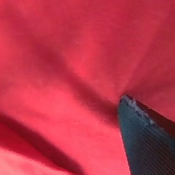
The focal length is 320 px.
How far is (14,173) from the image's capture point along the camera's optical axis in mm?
196

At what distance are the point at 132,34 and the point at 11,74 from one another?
0.194 ft

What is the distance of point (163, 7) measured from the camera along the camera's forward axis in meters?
0.12

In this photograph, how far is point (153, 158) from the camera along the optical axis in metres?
0.11

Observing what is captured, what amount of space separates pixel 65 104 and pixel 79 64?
0.02 metres

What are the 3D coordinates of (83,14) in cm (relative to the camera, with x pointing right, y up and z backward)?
(-0.2, 2.9, -12.4)

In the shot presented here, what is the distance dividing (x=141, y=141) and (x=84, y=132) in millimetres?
46

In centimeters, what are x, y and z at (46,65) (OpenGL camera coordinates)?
(-1.8, 1.0, -14.1)

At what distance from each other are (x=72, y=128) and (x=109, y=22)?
0.06 m

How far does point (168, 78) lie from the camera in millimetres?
139

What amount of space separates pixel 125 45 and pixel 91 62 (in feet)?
0.06

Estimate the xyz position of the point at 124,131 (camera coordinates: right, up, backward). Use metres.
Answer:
(0.016, -0.020, -0.149)

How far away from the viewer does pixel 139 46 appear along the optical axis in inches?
5.15

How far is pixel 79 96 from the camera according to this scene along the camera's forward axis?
0.493 feet

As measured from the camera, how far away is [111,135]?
165mm

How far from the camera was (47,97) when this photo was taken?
15.3cm

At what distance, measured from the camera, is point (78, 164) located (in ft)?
0.60
